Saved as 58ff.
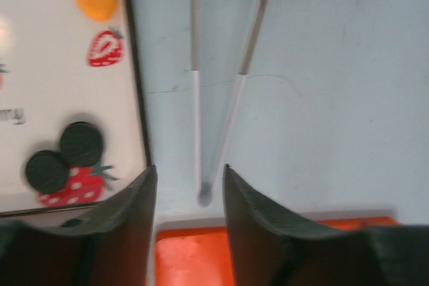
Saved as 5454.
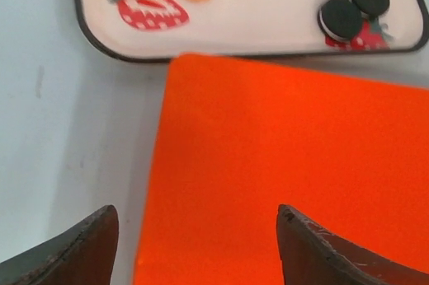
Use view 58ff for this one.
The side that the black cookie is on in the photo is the left.
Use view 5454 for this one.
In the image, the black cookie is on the right.
